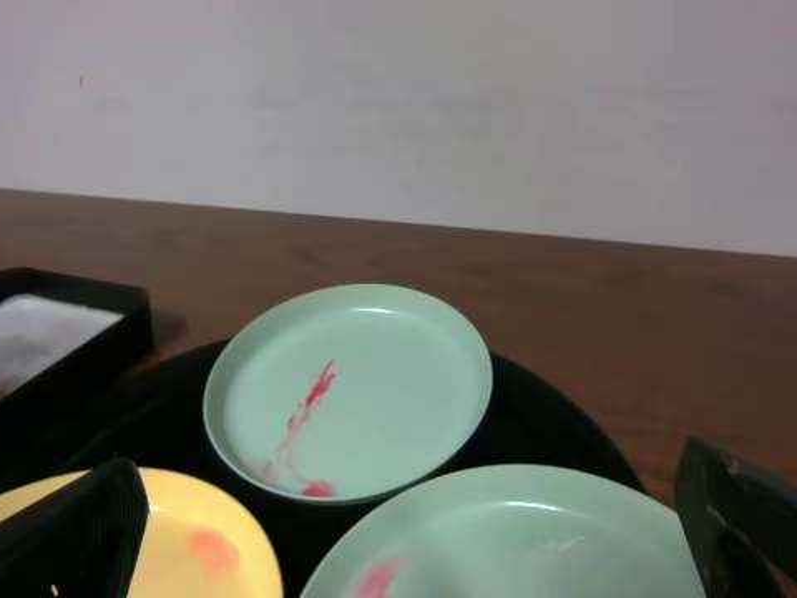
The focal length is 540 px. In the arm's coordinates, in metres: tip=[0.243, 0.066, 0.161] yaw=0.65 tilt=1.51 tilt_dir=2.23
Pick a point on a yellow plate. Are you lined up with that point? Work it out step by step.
Yellow plate: at (208, 557)
Where the gripper would land if lowered vertically: below the image
Offset right in the image: about -0.101 m
Offset up in the image: about 0.105 m
Image right, in the arm's axes = (cos(yaw), sin(yaw)) = (cos(0.65), sin(0.65)) = (0.796, 0.605)
Image up, in the arm's axes = (-sin(yaw), cos(yaw)) = (-0.605, 0.796)
Move = offset right * image right + offset up * image up = -0.101 * (0.796, 0.605) + 0.105 * (-0.605, 0.796) = (-0.144, 0.022) m
Goal = tip + move = (0.243, 0.066) + (-0.144, 0.022) = (0.099, 0.088) m
Length of the move = sqrt((-0.144)^2 + 0.022^2) = 0.146 m
Lined up (within 0.02 m)? 0.146 >= 0.02, so no
